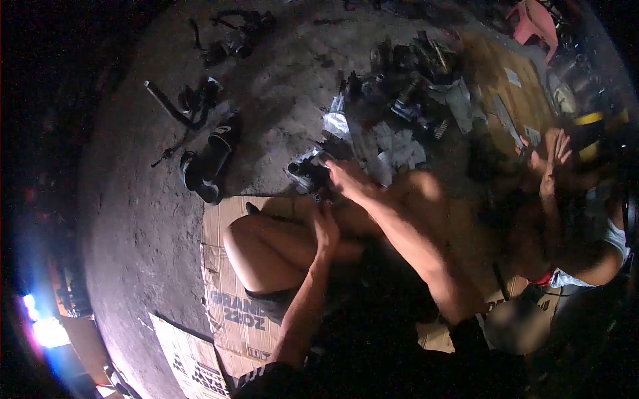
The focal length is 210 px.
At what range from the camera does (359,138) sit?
62.7cm

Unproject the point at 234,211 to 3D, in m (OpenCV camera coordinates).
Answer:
(-0.333, 0.037, 0.703)

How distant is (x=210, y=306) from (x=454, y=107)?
123.1 cm

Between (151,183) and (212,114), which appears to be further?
(151,183)

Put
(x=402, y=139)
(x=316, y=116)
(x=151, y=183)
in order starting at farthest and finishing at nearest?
(x=151, y=183) → (x=316, y=116) → (x=402, y=139)

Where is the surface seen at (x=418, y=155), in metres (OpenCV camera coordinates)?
(0.286, -0.143, 0.570)

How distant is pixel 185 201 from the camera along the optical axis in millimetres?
738

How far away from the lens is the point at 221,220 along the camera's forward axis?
0.704m

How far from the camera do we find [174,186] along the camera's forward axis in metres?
0.758

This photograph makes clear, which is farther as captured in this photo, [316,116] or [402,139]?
[316,116]

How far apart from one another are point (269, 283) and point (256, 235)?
0.124 metres

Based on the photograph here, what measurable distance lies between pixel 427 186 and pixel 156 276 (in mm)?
1267

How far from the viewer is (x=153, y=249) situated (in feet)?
2.554

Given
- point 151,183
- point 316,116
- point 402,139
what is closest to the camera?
point 402,139

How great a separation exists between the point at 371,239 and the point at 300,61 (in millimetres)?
734

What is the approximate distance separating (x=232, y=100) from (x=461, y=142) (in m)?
0.880

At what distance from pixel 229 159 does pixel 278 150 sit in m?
0.202

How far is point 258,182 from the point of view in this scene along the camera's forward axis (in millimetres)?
689

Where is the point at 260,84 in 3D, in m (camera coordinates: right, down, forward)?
(-0.269, -0.484, 0.713)

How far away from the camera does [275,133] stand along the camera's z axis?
68.6 cm

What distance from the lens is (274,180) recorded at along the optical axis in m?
0.680

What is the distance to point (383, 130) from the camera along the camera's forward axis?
600mm
